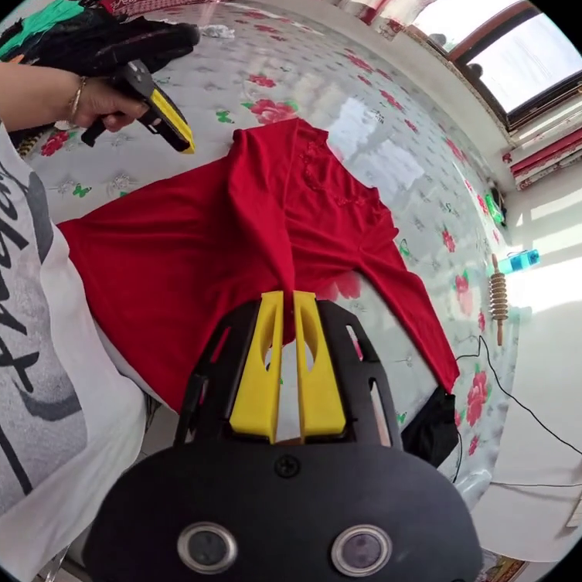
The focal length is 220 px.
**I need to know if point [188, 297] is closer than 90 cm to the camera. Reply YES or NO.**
YES.

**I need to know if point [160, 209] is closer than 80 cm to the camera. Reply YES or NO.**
YES.

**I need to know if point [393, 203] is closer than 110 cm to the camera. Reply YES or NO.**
YES.

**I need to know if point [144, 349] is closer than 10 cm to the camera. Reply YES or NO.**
NO.

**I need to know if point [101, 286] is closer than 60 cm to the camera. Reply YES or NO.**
YES.

